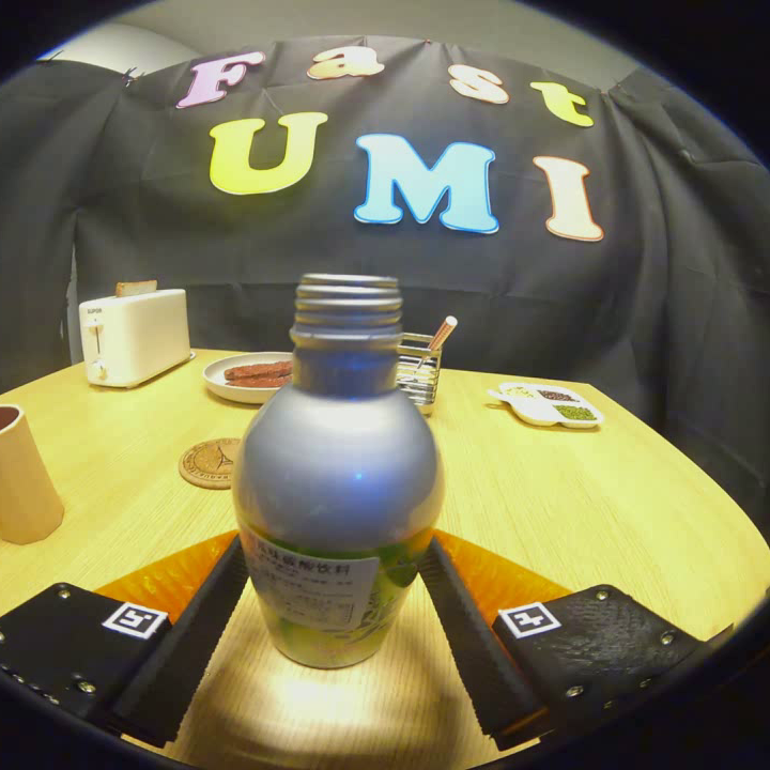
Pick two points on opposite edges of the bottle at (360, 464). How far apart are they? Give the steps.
True size ≈ 5.8 cm
Opposite edges: (232, 486), (437, 451)
Apparent size = √((437 - 232)² + (486 - 451)²) = 208 px
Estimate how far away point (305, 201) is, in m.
0.72
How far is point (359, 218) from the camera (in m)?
0.71
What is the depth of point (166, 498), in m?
0.27
